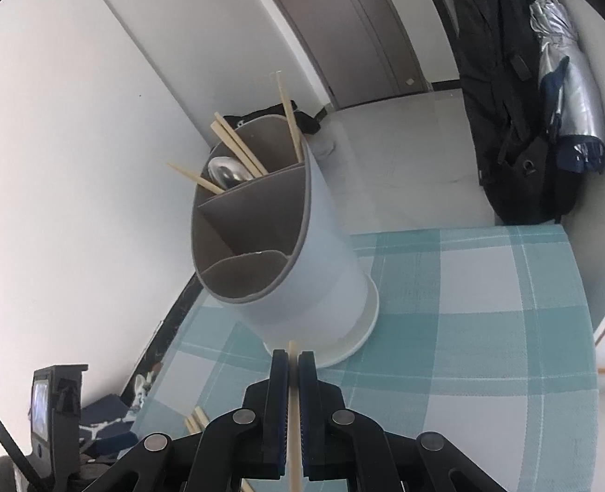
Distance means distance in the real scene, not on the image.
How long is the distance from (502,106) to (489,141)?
63mm

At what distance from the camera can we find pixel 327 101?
7.674 ft

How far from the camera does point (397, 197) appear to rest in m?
1.075

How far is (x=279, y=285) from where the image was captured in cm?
16.1

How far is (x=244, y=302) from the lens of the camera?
171 mm

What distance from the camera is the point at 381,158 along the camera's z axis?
1370 millimetres

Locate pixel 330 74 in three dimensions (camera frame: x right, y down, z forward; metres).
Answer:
(0.244, -1.502, 2.162)

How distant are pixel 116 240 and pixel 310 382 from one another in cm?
107.2

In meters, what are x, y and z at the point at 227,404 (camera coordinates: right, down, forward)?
(-0.071, 0.147, 0.233)

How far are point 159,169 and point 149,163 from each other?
2.08 inches

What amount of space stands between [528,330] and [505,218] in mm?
303

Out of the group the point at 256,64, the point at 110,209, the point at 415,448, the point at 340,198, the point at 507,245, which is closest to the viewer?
the point at 415,448

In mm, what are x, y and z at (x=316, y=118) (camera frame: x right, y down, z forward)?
(119, -1084, 2257)

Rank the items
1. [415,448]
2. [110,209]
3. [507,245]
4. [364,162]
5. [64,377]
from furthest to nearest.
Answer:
[364,162] > [110,209] > [507,245] > [64,377] > [415,448]

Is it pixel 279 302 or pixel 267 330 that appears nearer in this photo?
pixel 279 302

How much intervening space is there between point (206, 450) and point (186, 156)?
4.303 ft

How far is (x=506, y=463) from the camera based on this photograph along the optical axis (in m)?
0.104

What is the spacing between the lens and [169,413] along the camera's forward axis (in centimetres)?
24.8

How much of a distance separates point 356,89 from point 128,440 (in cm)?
260.5

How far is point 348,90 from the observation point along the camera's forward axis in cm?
222.2

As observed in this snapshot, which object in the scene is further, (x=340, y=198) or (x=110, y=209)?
(x=340, y=198)

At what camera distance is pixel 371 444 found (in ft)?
0.199
